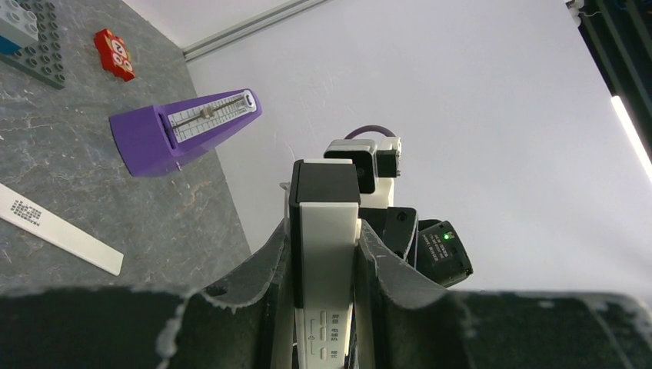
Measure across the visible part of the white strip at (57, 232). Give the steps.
Real span ≈ 2.4 cm
Endpoints: (51, 243), (64, 221)
Span in pixels = sqrt((64 - 51)^2 + (243 - 221)^2) = 26 px
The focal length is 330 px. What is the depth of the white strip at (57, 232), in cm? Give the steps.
Distance = focal length * real span / span in pixels = 330 * 2.4 / 26 = 30.5 cm
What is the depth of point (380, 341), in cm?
6.7
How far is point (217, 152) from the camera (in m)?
0.820
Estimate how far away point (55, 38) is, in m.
0.412
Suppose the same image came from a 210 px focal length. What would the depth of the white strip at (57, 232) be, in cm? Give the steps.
Distance = focal length * real span / span in pixels = 210 * 2.4 / 26 = 19.4 cm
